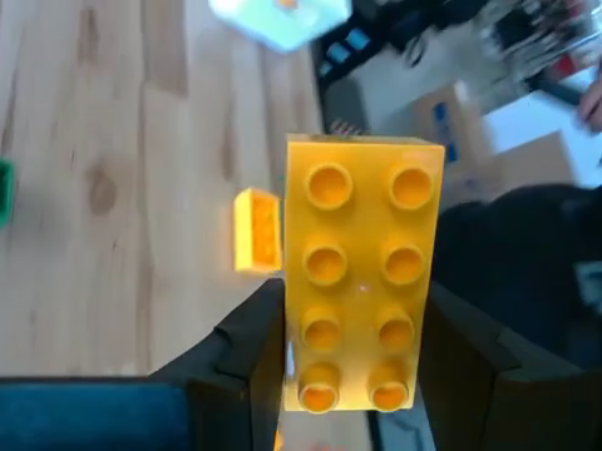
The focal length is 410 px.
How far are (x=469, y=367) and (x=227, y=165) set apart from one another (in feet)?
1.019

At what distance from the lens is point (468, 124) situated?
292.9 cm

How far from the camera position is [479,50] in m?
4.556

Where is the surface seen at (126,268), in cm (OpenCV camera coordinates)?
(-11.2, 2.8, 26.3)

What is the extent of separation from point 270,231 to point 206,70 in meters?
0.161

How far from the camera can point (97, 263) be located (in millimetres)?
251

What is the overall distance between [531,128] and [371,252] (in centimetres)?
358.5

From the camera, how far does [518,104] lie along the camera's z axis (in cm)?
322.6

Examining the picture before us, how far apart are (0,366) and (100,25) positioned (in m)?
0.242

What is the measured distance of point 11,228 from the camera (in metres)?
0.224

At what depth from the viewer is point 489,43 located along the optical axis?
4.493 meters

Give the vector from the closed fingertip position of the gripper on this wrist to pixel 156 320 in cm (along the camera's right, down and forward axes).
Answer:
(-10.8, 4.2, 15.8)

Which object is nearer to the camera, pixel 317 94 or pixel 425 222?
pixel 425 222

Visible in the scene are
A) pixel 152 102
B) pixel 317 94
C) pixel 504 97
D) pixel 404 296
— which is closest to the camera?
pixel 404 296

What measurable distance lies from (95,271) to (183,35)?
0.230 metres

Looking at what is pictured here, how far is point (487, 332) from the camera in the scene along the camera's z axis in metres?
0.074

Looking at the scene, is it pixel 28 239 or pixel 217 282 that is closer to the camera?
pixel 28 239

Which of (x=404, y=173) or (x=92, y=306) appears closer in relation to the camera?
(x=404, y=173)

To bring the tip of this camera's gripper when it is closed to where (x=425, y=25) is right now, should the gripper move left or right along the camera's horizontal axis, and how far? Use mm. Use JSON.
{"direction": "right", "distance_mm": 215}

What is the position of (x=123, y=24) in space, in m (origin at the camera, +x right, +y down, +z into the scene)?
(-0.139, -0.158, 0.321)

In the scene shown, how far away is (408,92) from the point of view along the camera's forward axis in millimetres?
3095

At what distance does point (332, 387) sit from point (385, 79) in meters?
3.053

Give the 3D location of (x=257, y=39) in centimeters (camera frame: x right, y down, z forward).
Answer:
(-4.7, -20.3, 44.5)

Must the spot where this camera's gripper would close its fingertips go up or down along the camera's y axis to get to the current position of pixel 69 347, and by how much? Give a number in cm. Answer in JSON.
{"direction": "down", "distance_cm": 4.8}

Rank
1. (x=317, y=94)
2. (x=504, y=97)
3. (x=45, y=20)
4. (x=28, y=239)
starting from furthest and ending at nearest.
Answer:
(x=504, y=97)
(x=317, y=94)
(x=45, y=20)
(x=28, y=239)

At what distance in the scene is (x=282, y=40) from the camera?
0.455m

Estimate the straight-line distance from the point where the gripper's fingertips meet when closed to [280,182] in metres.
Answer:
0.299
